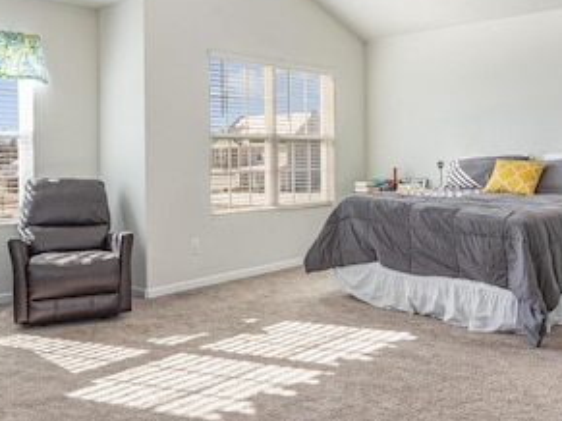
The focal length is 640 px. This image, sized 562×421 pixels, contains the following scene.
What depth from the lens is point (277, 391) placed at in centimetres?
299

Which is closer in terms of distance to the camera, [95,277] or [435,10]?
[95,277]

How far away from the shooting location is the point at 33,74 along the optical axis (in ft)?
15.3

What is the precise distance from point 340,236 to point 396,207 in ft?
1.66

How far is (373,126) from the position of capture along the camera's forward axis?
23.0 feet

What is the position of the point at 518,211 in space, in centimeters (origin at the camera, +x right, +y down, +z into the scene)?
(145, 0, 398)

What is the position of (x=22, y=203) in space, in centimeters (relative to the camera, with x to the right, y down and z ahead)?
(-192, -6, 463)

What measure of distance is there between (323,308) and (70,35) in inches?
116

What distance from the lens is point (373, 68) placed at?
6947 millimetres

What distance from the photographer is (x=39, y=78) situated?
4.69 metres

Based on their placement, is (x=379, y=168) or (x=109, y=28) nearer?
(x=109, y=28)

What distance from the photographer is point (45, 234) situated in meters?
4.34

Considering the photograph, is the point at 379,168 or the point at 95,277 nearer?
the point at 95,277

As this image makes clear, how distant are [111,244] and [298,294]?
1.50 meters

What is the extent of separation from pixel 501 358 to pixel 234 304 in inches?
75.5

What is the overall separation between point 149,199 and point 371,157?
9.83 feet

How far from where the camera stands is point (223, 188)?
556 cm

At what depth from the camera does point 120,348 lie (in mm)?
3616

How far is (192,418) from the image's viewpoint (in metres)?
2.68

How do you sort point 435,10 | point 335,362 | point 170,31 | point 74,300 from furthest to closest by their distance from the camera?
point 435,10, point 170,31, point 74,300, point 335,362

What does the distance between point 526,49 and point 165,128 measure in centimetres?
339

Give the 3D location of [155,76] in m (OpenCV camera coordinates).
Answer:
(-0.99, -1.06, 4.87)

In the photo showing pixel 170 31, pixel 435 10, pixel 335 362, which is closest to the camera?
pixel 335 362
